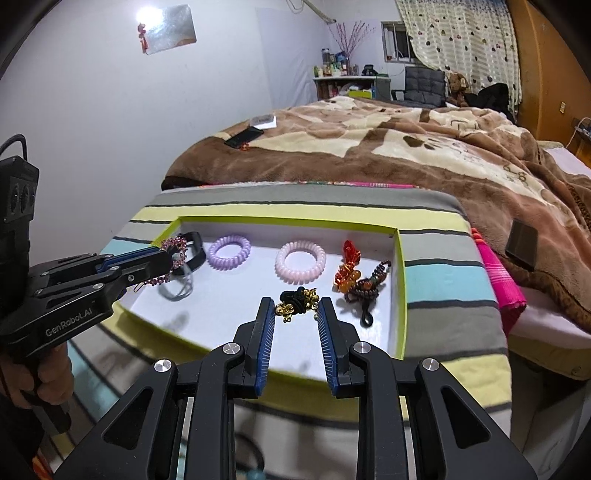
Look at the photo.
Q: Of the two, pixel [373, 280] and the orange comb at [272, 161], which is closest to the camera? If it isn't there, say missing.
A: missing
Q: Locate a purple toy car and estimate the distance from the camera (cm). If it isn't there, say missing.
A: missing
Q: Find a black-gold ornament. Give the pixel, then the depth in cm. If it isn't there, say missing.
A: [297, 301], 12.4 centimeters
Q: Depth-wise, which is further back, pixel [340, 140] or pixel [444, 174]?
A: Of the two, pixel [340, 140] and pixel [444, 174], the farther is pixel [340, 140].
